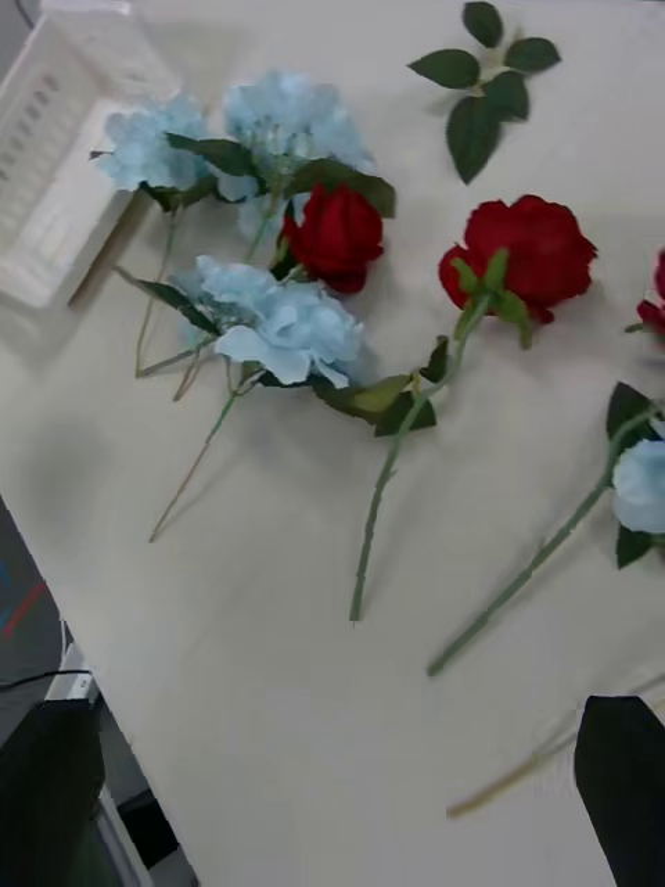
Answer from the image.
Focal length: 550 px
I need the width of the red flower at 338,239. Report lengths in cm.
7.0 cm.
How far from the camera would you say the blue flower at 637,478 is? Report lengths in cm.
27.7 cm.
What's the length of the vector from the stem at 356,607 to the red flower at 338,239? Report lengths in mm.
274 mm.
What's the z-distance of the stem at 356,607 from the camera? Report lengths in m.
0.391 m.
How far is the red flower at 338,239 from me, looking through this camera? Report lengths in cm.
41.1 cm.
